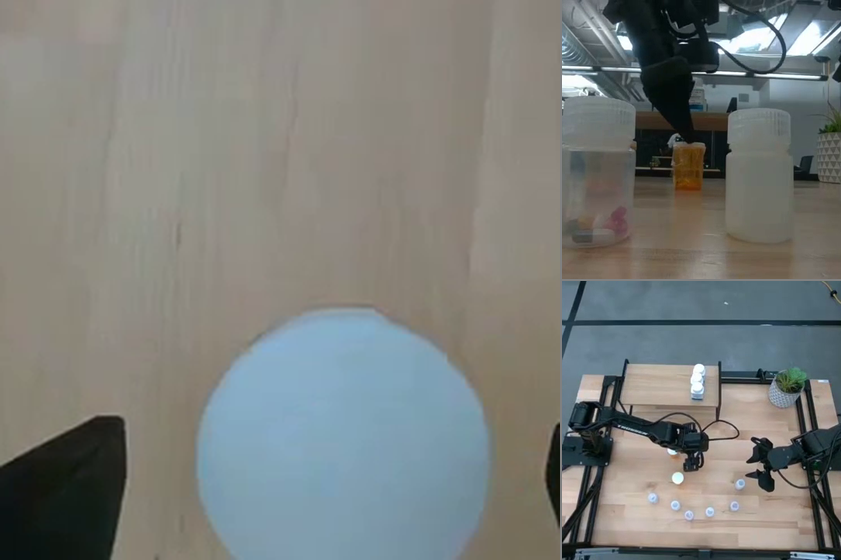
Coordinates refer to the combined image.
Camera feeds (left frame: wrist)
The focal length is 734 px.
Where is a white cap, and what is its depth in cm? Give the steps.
Pixel: (346, 456)
Edge pixels: (195, 456), (489, 456)
Size in pixels = 489 - 195 = 294 px
Physical size ≈ 4.5 cm
Distance from the camera = focal length × physical size / size in pixels = 734 × 4.5 / 294 = 11.2 cm
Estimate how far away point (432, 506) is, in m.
0.11
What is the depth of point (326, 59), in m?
0.18
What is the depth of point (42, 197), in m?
0.19
